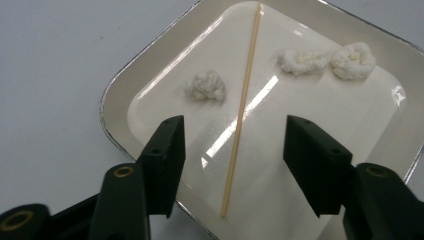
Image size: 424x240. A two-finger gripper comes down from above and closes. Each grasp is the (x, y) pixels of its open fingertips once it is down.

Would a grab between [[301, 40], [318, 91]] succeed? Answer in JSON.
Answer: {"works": true}

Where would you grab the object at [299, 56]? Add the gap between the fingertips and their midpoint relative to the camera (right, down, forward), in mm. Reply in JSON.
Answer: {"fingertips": [[295, 43], [303, 90]], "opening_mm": 36, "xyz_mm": [55, -35, 138]}

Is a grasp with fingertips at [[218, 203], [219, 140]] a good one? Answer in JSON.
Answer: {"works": false, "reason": "misses"}

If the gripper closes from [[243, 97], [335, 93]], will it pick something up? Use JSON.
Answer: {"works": false, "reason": "misses"}

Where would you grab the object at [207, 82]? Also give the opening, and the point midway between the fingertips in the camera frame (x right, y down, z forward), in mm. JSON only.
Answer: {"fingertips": [[204, 118], [206, 67]], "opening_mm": 35, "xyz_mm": [-4, -18, 134]}

